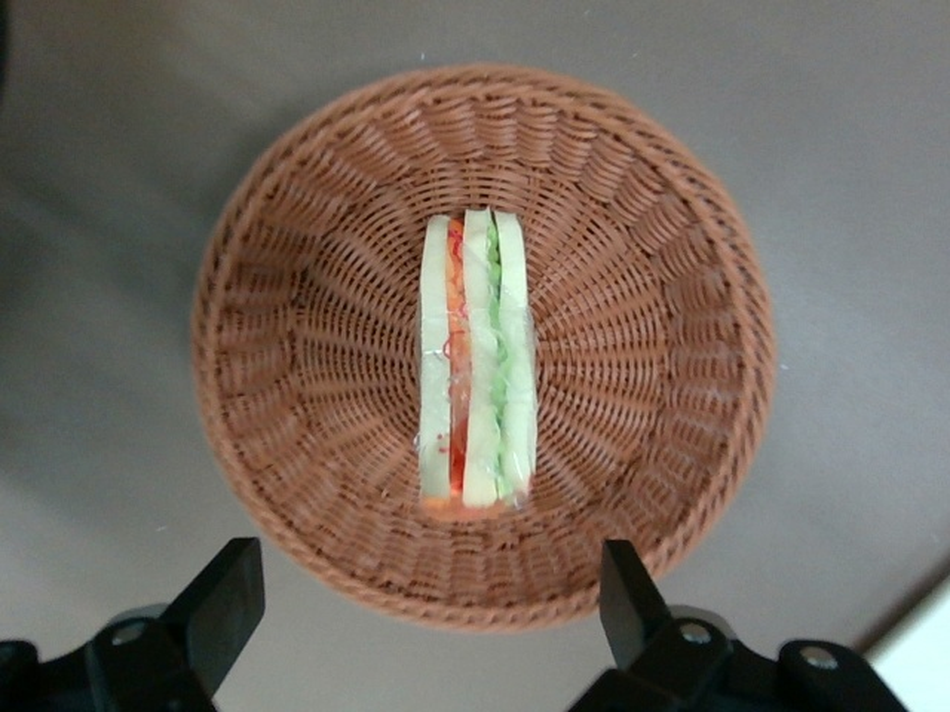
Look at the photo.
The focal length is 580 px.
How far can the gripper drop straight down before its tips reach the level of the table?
7.4 inches
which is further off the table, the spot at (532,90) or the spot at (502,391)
the spot at (502,391)
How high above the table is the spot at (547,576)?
1.6 inches
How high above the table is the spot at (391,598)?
2.2 inches
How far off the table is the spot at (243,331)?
1.4 inches
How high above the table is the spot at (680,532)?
2.4 inches
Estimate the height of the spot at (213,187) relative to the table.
0.0 inches
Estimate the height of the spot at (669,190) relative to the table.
2.0 inches
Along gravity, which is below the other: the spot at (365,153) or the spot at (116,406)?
the spot at (116,406)
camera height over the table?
13.2 inches
